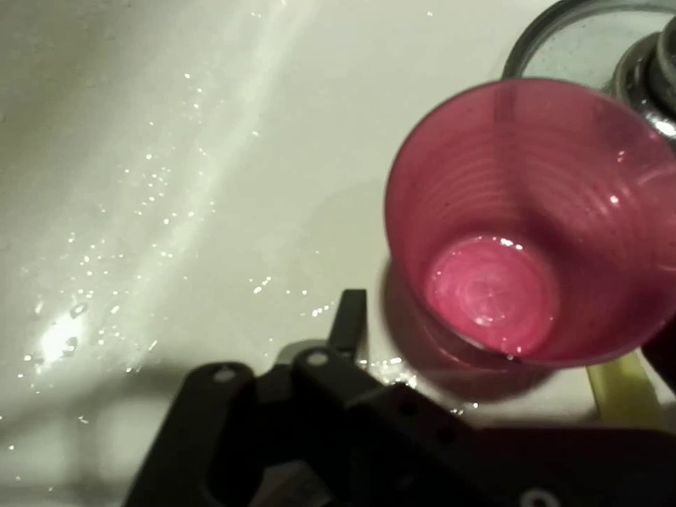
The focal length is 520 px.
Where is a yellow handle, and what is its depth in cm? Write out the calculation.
Location: (625, 391)
Edge pixels: (596, 406), (654, 387)
Apparent size = sqrt((654 - 596)^2 + (406 - 387)^2) = 61 px
Physical size: about 2.3 cm
Depth = focal length * physical size / apparent size = 520 * 2.3 / 61 = 19.6 cm
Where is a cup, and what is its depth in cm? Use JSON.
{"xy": [491, 298], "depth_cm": 19.7}
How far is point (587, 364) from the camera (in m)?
0.115
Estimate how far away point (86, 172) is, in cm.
20.3
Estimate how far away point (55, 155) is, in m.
0.196
